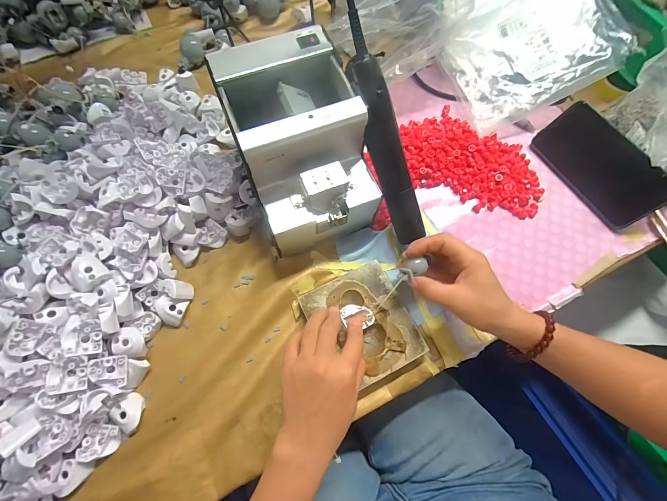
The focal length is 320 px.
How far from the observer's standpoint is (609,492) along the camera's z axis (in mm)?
682

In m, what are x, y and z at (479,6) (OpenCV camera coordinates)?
(0.222, -0.372, 0.492)

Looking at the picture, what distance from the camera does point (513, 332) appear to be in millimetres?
296

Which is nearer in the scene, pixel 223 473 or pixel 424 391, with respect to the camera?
pixel 223 473

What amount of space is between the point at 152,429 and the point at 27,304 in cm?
17.6

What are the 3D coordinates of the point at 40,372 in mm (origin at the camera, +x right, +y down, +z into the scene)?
(-282, 118, 306)

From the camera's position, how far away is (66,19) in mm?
511

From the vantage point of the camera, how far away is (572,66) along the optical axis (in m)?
0.47

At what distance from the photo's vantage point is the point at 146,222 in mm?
356

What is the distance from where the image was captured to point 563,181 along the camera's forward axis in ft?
1.51

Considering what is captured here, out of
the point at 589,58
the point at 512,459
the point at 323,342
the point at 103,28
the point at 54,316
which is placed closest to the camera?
the point at 323,342

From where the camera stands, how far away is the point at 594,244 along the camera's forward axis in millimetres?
427

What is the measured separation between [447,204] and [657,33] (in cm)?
37.8

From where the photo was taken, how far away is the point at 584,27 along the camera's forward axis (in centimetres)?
48.0

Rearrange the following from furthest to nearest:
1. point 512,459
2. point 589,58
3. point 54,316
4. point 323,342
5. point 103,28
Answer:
point 103,28, point 589,58, point 512,459, point 54,316, point 323,342

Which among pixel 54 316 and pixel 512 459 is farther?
pixel 512 459

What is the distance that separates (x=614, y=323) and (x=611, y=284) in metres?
0.09

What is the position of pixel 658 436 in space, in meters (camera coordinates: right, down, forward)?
(0.284, 0.163, 0.284)

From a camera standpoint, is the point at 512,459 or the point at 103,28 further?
the point at 103,28

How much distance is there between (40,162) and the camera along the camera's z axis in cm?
37.9

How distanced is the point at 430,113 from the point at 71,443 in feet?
1.95

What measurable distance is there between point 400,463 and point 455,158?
40.8 centimetres

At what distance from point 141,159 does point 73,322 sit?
0.19 m
